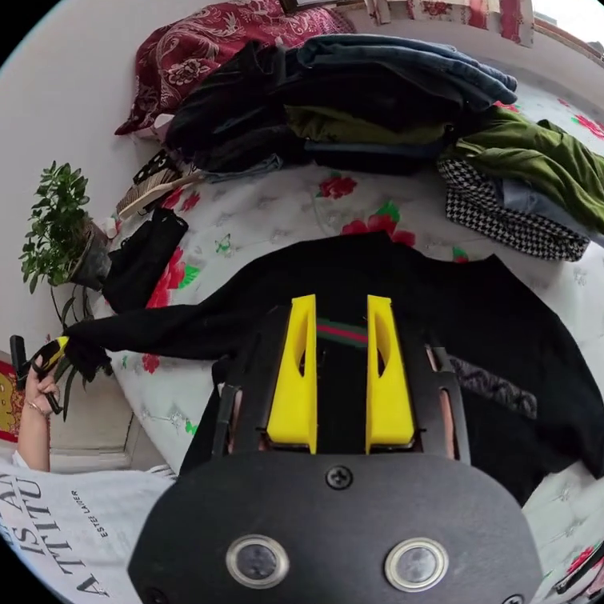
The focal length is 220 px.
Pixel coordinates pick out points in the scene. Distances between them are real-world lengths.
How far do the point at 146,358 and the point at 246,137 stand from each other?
51.4 cm

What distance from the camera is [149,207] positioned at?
2.110 feet

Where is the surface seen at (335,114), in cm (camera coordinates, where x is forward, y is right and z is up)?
(25.7, 4.0, 27.3)

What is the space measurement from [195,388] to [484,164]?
1.661ft

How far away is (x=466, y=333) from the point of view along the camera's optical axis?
0.22 meters

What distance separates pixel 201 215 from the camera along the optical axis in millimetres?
501

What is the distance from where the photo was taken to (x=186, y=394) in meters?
0.34

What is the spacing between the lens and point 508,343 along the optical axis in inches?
7.49

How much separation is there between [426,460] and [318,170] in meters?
0.48

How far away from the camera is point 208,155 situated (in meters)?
0.46

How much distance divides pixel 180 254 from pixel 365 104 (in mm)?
460

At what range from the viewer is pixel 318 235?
35.2cm

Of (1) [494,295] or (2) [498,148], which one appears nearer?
(2) [498,148]

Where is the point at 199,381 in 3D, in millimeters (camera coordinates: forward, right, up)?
(337, -170, -127)

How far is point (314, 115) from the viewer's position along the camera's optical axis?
0.32m

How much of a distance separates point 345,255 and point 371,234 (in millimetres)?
53

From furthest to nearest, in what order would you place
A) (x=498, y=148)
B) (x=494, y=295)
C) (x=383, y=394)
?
1. (x=494, y=295)
2. (x=498, y=148)
3. (x=383, y=394)

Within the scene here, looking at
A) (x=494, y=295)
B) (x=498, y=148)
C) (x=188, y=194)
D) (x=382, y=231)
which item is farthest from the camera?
(x=188, y=194)

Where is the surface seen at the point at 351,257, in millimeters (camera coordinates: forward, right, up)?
(304, 68, 63)

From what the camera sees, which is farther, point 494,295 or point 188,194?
point 188,194

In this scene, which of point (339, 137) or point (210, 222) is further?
point (210, 222)

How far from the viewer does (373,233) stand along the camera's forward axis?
0.31 metres

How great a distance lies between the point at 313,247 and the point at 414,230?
0.15 metres
